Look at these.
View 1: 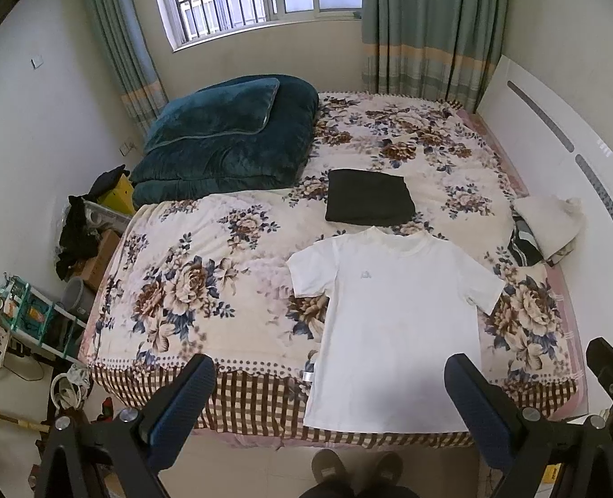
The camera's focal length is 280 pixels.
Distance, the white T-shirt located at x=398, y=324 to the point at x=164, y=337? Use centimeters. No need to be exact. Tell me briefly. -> About 86 cm apart.
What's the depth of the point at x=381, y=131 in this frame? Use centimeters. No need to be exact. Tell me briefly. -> It's about 146 cm away.
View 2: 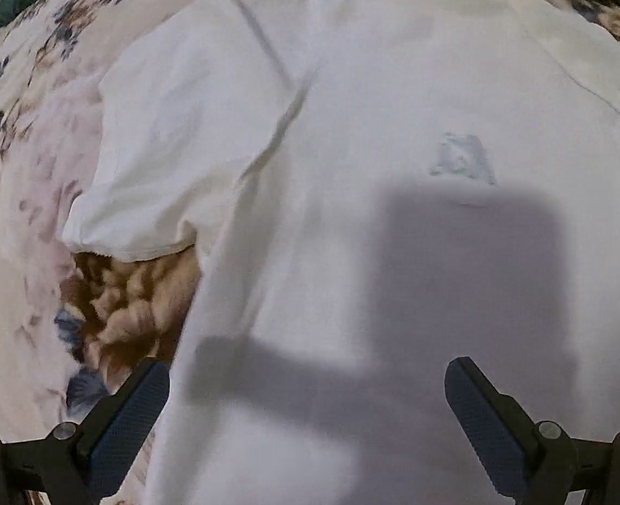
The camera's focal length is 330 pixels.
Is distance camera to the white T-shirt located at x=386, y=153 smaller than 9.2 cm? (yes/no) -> no
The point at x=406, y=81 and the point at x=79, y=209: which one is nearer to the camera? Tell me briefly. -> It's the point at x=406, y=81.
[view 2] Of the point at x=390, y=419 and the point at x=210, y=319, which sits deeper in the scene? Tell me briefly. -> The more distant is the point at x=210, y=319.
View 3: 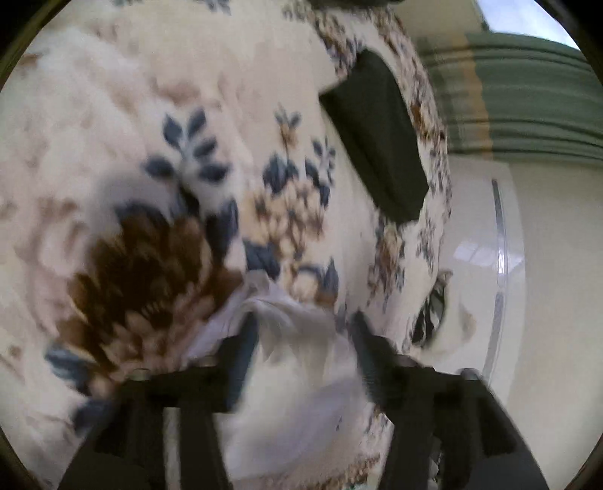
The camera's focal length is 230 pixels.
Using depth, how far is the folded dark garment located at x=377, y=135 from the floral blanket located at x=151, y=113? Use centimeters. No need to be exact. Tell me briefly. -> Around 27 cm.
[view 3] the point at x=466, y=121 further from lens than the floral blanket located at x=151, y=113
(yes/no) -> yes
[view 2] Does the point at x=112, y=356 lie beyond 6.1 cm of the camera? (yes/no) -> yes
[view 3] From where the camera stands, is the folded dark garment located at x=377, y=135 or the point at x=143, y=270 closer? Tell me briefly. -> The point at x=143, y=270 is in front.
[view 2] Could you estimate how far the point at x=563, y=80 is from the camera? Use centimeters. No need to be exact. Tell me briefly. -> Roughly 13 cm.
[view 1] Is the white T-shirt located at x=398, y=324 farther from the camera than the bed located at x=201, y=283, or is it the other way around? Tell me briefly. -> The bed is the more distant one.
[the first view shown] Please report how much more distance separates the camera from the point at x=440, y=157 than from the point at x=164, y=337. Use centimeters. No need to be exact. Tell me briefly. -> 40 cm, approximately.
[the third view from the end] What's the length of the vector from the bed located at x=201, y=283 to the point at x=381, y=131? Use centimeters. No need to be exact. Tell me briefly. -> About 126 cm.
